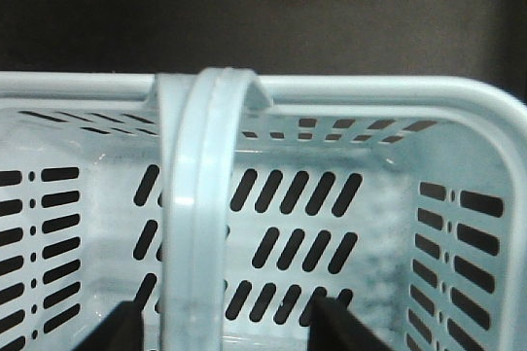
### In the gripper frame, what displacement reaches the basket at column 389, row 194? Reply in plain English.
The fingertips will meet the basket at column 389, row 194 after a gripper-frame move of 11.4 centimeters to the right, 3.9 centimeters down and 20.3 centimeters forward.

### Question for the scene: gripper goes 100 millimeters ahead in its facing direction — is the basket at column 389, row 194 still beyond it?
yep

